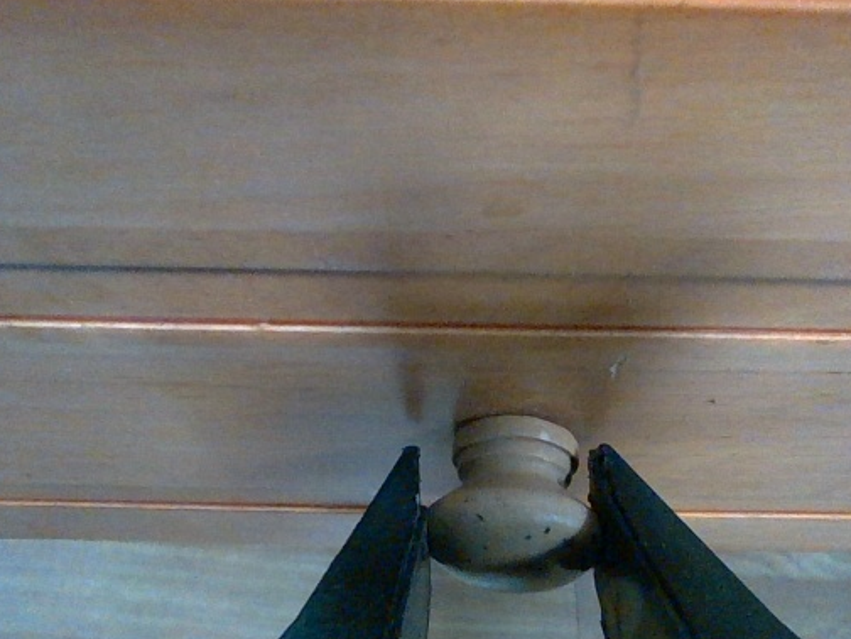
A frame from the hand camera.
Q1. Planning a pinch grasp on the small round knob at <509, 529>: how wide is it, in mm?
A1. About 18 millimetres.

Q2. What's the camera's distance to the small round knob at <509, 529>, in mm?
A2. About 82 millimetres.

